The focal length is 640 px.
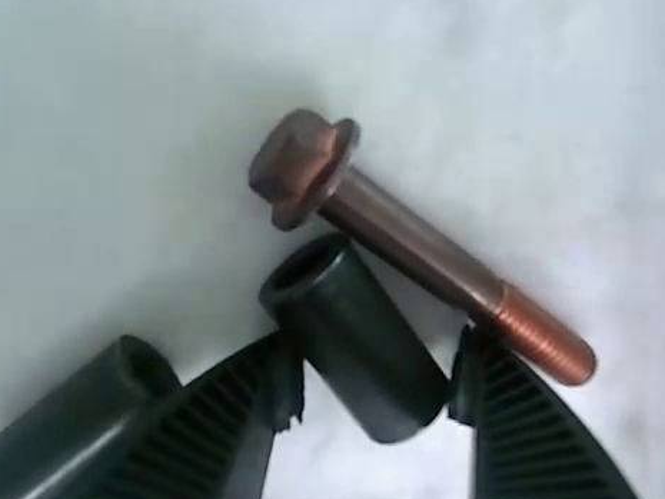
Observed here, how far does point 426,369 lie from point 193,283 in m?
0.044

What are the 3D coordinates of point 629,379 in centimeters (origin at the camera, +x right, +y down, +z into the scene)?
(6.2, 2.7, 13.3)

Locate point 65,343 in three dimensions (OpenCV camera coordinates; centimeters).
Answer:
(-4.7, 1.6, 11.4)

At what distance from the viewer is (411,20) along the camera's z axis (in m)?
0.107

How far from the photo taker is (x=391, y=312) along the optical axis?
111 mm

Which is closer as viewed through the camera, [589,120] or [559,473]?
[559,473]

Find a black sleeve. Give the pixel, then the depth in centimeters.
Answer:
(356,338), 10.7 centimeters

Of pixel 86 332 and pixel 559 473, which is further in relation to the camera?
pixel 86 332

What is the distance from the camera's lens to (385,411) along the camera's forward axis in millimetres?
111

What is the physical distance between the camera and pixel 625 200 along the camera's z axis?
12.2cm

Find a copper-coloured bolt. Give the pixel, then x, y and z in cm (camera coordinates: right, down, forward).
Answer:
[422,248], at (1.6, 0.0, 11.1)

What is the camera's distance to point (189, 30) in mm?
103

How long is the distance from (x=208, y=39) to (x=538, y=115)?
59mm

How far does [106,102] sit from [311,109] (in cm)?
3.3

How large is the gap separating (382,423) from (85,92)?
0.074 meters

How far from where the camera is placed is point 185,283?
0.114 metres

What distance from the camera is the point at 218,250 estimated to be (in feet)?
0.372

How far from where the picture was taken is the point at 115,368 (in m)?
0.104

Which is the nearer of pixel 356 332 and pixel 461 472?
pixel 356 332
